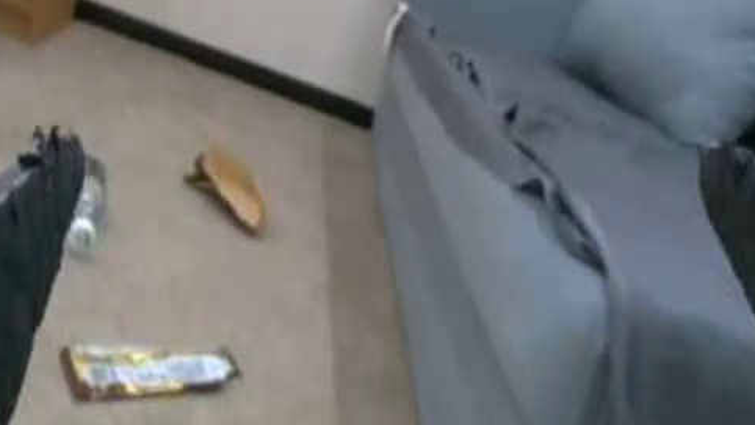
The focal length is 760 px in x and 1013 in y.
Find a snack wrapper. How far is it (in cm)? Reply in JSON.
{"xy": [151, 369], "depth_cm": 86.1}
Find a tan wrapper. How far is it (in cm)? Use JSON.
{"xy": [231, 187], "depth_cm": 128.9}
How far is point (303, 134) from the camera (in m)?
1.829
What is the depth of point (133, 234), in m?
1.134
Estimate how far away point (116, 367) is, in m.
0.838
